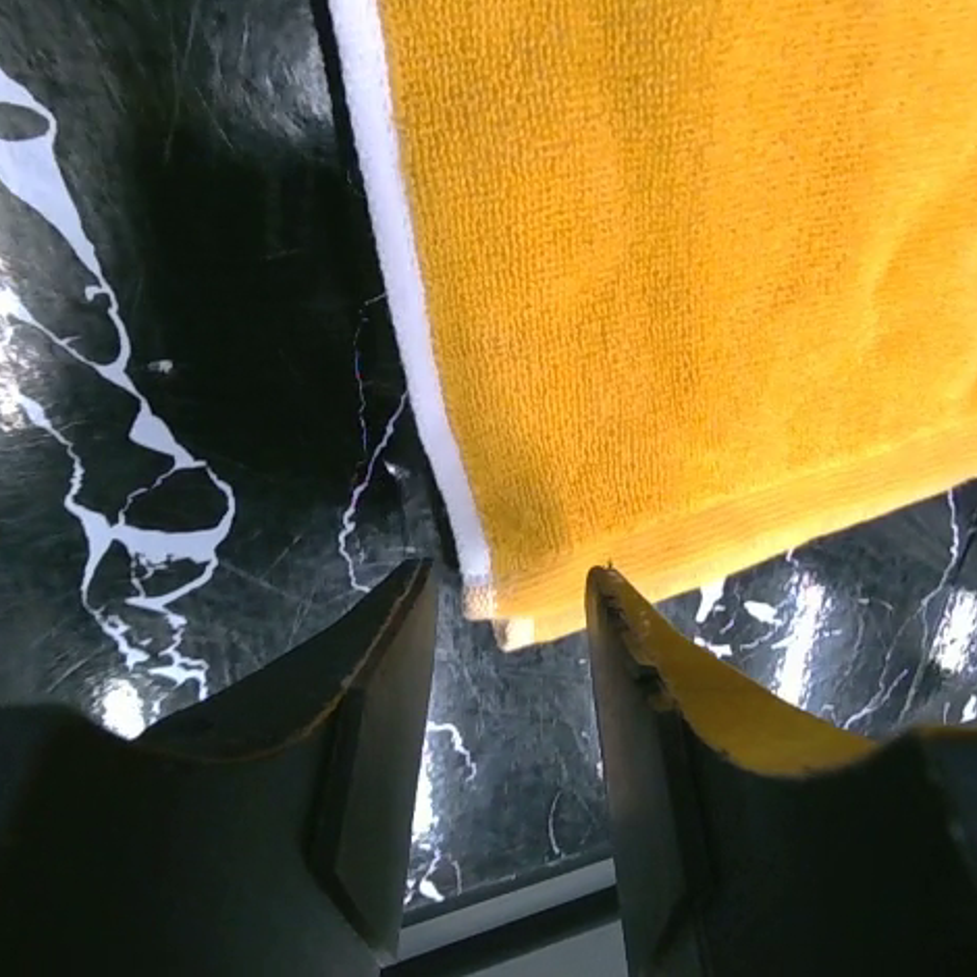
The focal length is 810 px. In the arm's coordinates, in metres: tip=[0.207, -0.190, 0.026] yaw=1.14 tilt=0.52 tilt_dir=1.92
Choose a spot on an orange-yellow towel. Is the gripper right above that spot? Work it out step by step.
Orange-yellow towel: at (755, 260)
Where the gripper would land: (485, 552)
Gap right in the picture ≈ 0.051 m
Gap up in the picture ≈ 0.054 m
Picture right, in the arm's axes = (cos(yaw), sin(yaw)) = (cos(1.14), sin(1.14)) = (0.418, 0.909)
Picture up, in the arm's axes = (-sin(yaw), cos(yaw)) = (-0.909, 0.418)
Move = gap right × picture right + gap up × picture up = 0.051 × (0.418, 0.909) + 0.054 × (-0.909, 0.418) = (-0.028, 0.069) m
Goal = tip + move = (0.207, -0.190) + (-0.028, 0.069) = (0.179, -0.121) m
Length of the move = √((-0.028)² + 0.069²) = 0.074 m
Lined up (within 0.02 m)? 0.074 ≥ 0.02, so no
